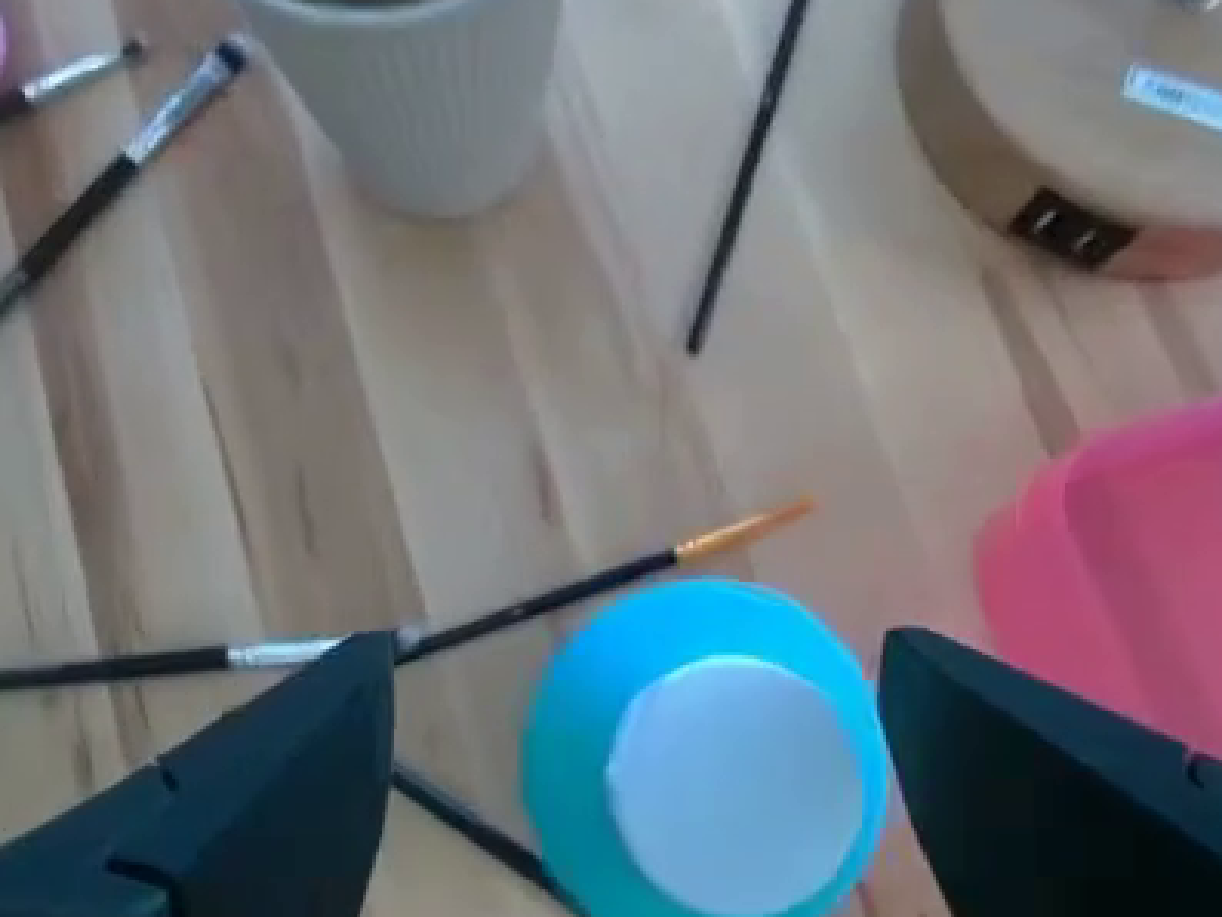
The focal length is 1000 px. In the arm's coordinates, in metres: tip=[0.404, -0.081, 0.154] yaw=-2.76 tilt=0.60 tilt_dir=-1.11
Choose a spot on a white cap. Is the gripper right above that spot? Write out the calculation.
White cap: pixel (737, 773)
Going straight down, the gripper lands at: (658, 666)
Error right in the picture ~ 0.008 m
Error up in the picture ~ -0.012 m
Picture right, in the arm's axes = (cos(yaw), sin(yaw)) = (cos(-2.76), sin(-2.76)) = (-0.928, -0.372)
Picture up, in the arm's axes = (-sin(yaw), cos(yaw)) = (0.372, -0.928)
Move = error right * picture right + error up * picture up = 0.008 * (-0.928, -0.372) + (-0.012) * (0.372, -0.928) = (-0.012, 0.008) m
New position = tip + move = (0.404, -0.081) + (-0.012, 0.008) = (0.392, -0.073) m
Length of the move = sqrt((-0.012)**2 + 0.008**2) = 0.014 m
Lined up (within 0.02 m)? 0.014 < 0.02, so yes
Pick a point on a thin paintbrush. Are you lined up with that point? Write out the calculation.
Thin paintbrush: pixel (53, 84)
Going straight down, the gripper lands at: (658, 666)
Error right in the picture ~ -0.172 m
Error up in the picture ~ 0.183 m
Picture right, in the arm's axes = (cos(yaw), sin(yaw)) = (cos(-2.76), sin(-2.76)) = (-0.928, -0.372)
Picture up, in the arm's axes = (-sin(yaw), cos(yaw)) = (0.372, -0.928)
Move = error right * picture right + error up * picture up = -0.172 * (-0.928, -0.372) + 0.183 * (0.372, -0.928) = (0.228, -0.106) m
New position = tip + move = (0.404, -0.081) + (0.228, -0.106) = (0.632, -0.187) m
Length of the move = sqrt(0.228**2 + (-0.106)**2) = 0.251 m
Lined up (within 0.02 m)? 0.251 >= 0.02, so no
